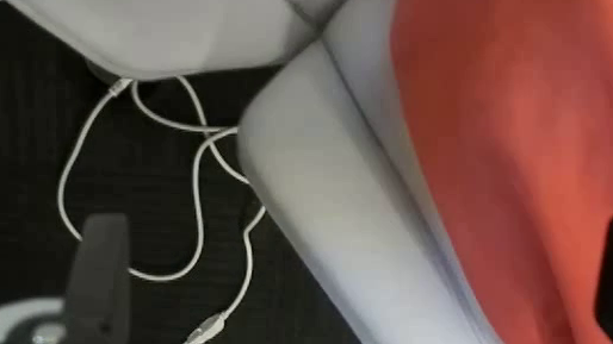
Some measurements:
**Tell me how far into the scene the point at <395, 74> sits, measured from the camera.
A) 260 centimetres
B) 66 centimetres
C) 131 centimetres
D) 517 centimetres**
B

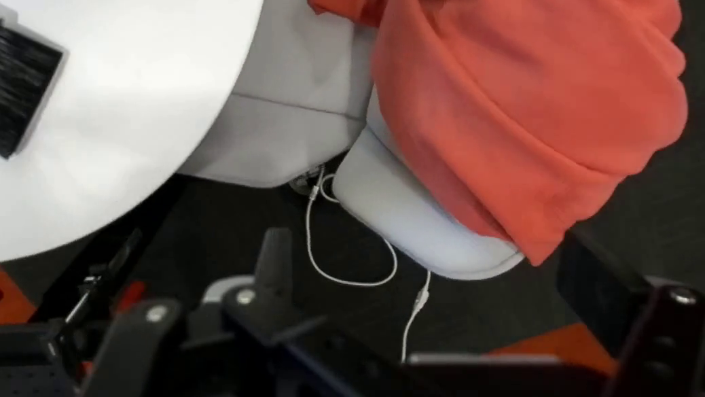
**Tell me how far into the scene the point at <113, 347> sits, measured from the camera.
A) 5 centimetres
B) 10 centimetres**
B

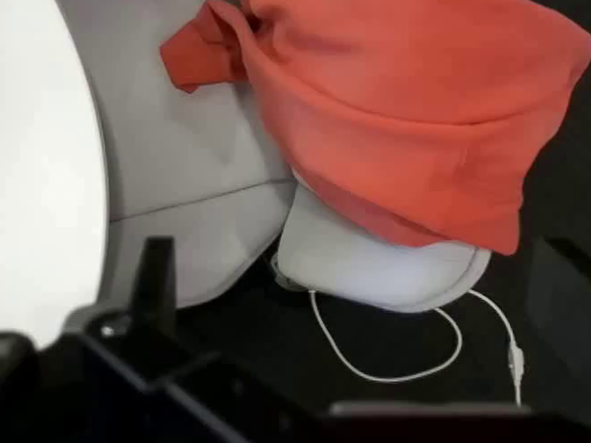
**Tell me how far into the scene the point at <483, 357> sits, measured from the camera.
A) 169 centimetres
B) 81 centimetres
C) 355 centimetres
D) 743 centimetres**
A

